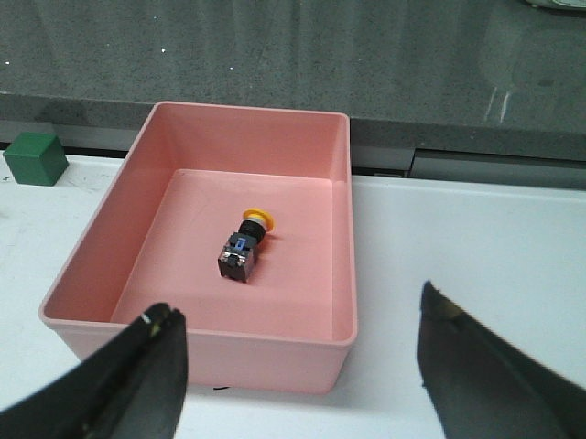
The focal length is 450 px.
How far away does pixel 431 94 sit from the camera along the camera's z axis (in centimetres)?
60.8

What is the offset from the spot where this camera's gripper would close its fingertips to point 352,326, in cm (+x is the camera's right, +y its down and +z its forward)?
(4.3, 5.6, 22.1)

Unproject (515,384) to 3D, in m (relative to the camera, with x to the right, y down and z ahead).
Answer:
(0.036, 0.028, 0.073)

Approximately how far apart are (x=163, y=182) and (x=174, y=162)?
43 millimetres

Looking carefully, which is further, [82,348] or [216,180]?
[216,180]

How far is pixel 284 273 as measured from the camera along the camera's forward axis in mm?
489

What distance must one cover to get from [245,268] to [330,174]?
0.201 m

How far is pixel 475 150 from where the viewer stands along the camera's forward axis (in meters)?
0.580

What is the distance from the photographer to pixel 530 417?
0.065 metres

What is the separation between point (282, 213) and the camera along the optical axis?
0.558 meters

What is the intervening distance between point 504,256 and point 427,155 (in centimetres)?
16.3

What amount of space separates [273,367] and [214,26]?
588mm

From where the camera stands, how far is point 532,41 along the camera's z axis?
2.446 feet

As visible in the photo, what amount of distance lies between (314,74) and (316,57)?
0.180 ft

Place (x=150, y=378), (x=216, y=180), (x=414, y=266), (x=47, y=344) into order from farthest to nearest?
(x=216, y=180) > (x=414, y=266) > (x=47, y=344) > (x=150, y=378)

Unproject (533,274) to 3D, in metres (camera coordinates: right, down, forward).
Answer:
(0.271, 0.074, 0.507)

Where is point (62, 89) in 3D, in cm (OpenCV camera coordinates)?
(-29.1, -15.3, 58.1)

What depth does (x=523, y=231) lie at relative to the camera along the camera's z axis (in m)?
0.555

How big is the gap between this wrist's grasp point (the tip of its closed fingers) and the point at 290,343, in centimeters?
22.0

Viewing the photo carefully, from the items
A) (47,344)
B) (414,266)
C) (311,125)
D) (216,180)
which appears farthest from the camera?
(216,180)

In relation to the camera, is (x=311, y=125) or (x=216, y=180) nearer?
(x=311, y=125)

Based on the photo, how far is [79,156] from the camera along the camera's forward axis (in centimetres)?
63.2

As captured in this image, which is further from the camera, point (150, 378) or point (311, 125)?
point (311, 125)

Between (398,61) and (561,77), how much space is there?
0.762 feet

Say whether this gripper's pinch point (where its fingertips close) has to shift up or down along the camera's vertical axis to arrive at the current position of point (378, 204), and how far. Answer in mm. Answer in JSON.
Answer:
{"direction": "up", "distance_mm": 38}

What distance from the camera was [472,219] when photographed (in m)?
0.568

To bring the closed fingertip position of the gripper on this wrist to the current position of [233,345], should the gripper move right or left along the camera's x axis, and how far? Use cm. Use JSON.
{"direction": "left", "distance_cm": 4.5}
